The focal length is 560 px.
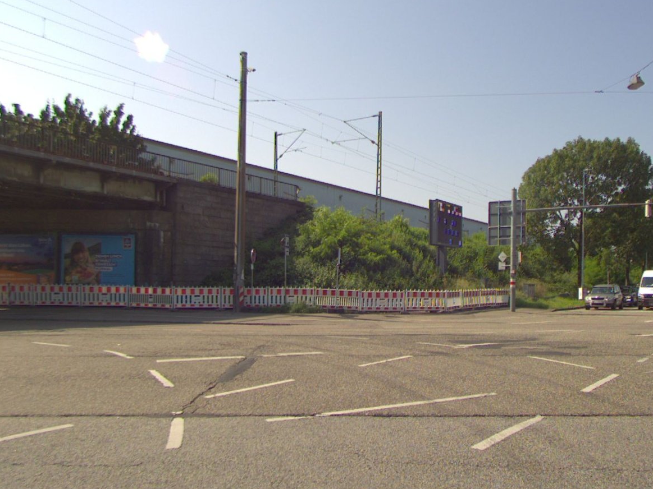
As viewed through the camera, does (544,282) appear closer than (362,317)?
No

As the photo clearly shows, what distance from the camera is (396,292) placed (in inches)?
1043

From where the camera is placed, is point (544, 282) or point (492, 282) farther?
point (544, 282)

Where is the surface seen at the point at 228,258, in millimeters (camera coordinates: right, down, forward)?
(-5392, 748, 31045)

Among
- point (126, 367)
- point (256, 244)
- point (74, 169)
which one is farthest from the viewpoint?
point (256, 244)

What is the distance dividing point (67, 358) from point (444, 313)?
18.4 meters

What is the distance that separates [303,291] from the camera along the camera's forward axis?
2633 centimetres

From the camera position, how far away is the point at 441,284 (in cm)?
3178

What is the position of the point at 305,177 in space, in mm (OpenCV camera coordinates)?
(-2758, -8786, 77279)

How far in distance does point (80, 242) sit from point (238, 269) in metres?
8.27

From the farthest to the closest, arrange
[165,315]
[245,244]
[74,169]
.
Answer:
[245,244] > [74,169] > [165,315]

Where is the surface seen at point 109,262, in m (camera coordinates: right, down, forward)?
(-10.54, 0.88, 27.66)

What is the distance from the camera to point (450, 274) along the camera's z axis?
122 feet

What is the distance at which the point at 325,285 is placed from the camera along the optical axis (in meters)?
28.0

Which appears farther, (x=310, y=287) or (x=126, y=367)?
(x=310, y=287)

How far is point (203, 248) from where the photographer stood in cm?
2966

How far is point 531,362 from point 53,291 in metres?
24.9

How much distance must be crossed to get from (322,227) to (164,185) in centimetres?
846

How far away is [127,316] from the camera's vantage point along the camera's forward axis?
71.6 feet

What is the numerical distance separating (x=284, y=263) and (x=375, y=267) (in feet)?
16.1

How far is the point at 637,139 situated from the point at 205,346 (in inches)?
1656

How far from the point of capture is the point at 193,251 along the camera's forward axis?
95.7ft

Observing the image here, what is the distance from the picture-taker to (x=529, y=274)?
4955cm
